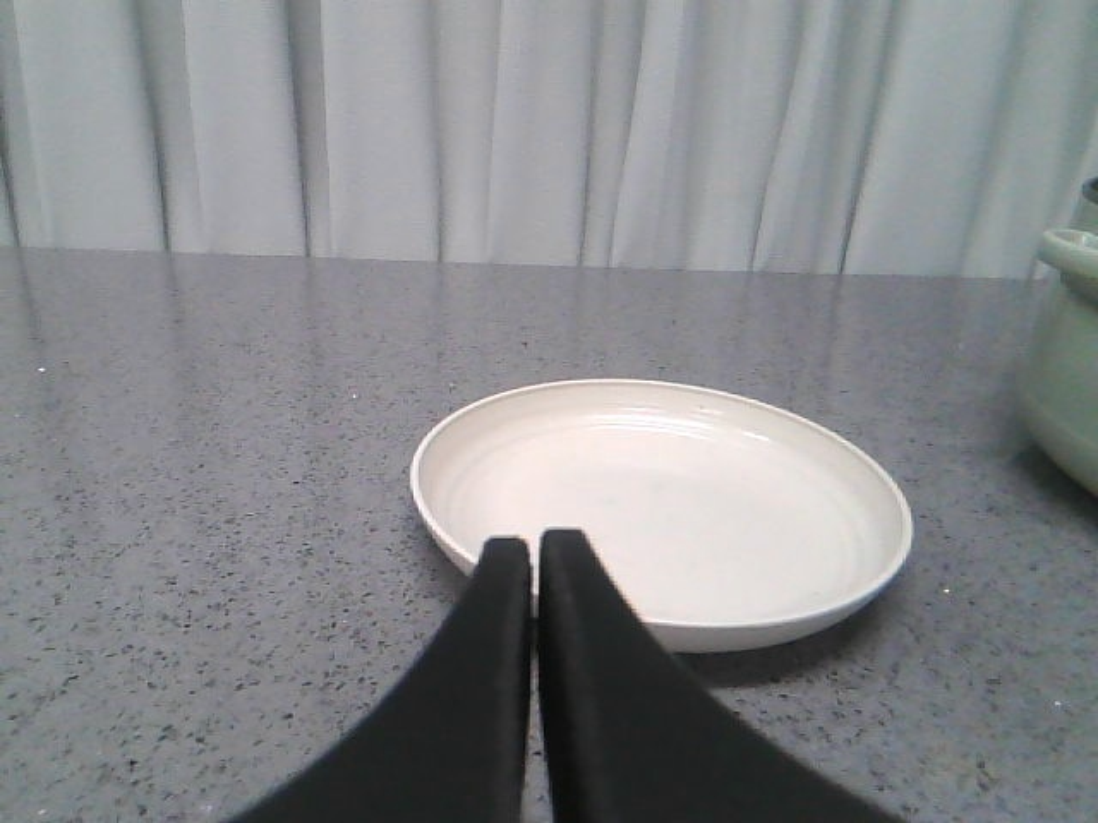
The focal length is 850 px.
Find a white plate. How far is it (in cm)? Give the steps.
Position in the image: (661, 504)
Edges: (443, 422), (882, 588)
Size in pixels = √((882 - 443)² + (588 - 422)²) = 469 px
True size ≈ 19.3 cm
Distance = focal length × true size / size in pixels = 850 × 19.3 / 469 = 35.0 cm
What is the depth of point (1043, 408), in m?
0.396
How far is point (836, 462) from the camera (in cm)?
37.5
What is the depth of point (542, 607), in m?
0.100
